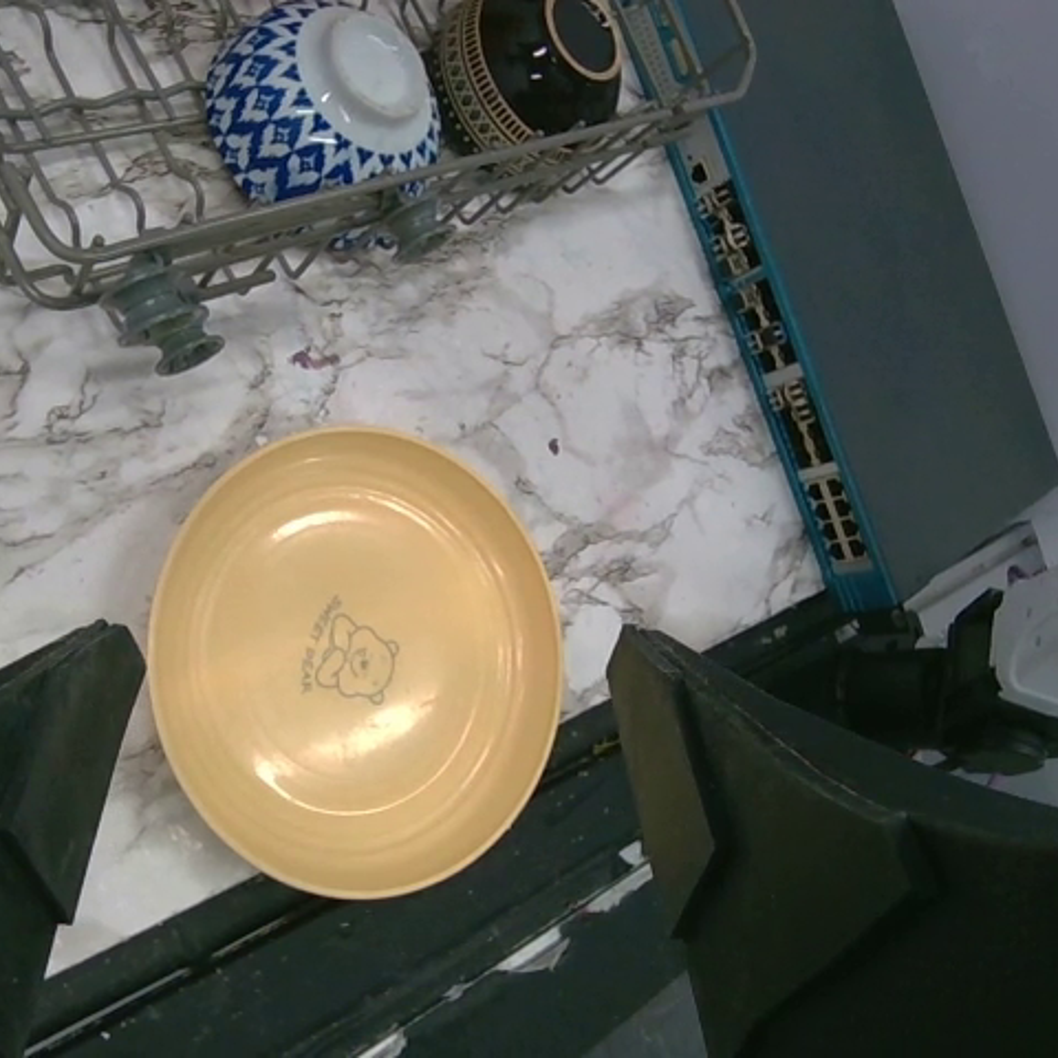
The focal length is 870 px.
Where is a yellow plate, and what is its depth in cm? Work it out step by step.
Pixel: (353, 651)
Edges: (354, 428), (354, 898)
Apparent size = 898 - 428 = 470 px
Physical size ≈ 19.7 cm
Distance from the camera = focal length · physical size / apparent size = 870 · 19.7 / 470 = 36.5 cm
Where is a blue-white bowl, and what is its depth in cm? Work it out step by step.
Pixel: (320, 100)
Edges: (208, 119), (423, 67)
Apparent size = √((423 - 208)² + (119 - 67)²) = 221 px
Physical size ≈ 10.0 cm
Distance from the camera = focal length · physical size / apparent size = 870 · 10.0 / 221 = 39.4 cm
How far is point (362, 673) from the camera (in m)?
0.39
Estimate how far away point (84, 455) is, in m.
0.35
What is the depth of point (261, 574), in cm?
37.2
